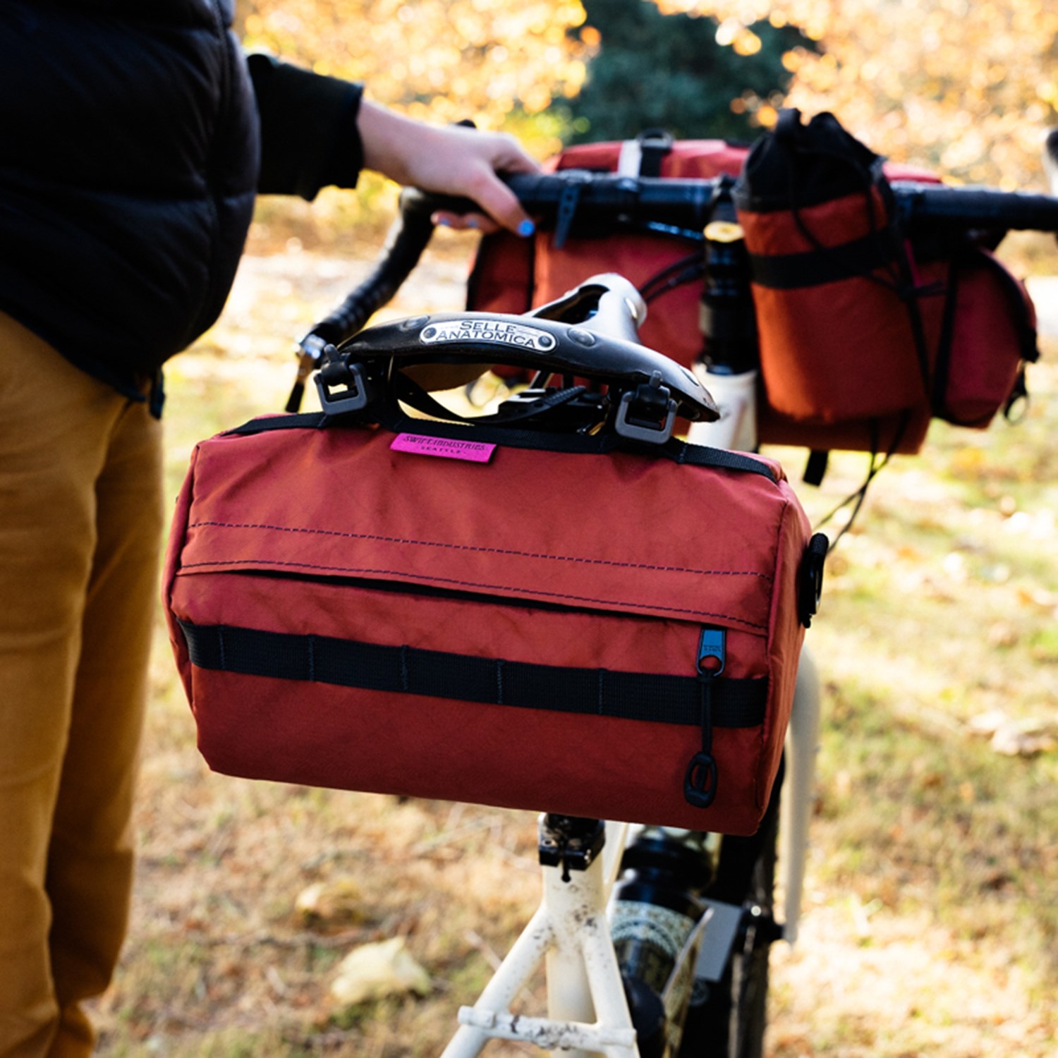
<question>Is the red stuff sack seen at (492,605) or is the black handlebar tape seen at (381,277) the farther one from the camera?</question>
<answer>It would be the black handlebar tape.</answer>
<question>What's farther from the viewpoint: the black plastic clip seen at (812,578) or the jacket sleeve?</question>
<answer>The jacket sleeve is the more distant one.</answer>
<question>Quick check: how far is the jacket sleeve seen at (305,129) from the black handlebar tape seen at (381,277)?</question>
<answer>Looks like 13.3 cm.</answer>
